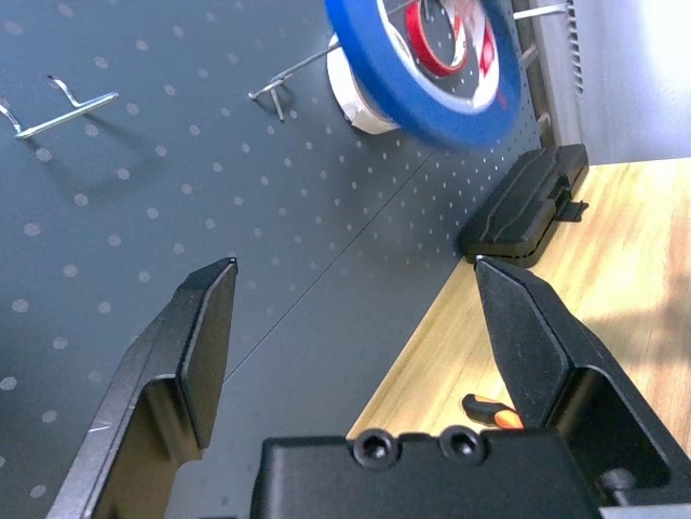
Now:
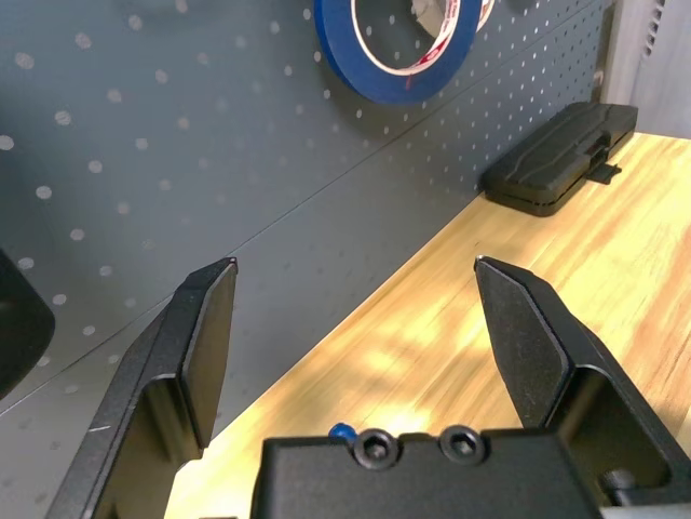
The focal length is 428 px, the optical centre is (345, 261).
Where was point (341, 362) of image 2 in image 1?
hidden
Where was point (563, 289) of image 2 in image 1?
hidden
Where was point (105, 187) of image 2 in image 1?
[74, 364]
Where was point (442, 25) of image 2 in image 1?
[377, 124]
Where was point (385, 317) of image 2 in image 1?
[396, 410]
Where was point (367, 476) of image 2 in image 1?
on the gripper
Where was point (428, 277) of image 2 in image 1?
[429, 356]
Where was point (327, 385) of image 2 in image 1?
hidden
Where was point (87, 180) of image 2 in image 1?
[55, 361]
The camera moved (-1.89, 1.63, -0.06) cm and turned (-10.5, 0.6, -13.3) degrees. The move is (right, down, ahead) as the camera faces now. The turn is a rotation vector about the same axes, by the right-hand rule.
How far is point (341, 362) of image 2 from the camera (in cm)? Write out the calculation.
In image 1: hidden, so can't triangulate
Depth ≈ 35.8 cm
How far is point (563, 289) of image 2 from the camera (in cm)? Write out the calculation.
In image 1: hidden, so can't triangulate
Depth ≈ 38.2 cm
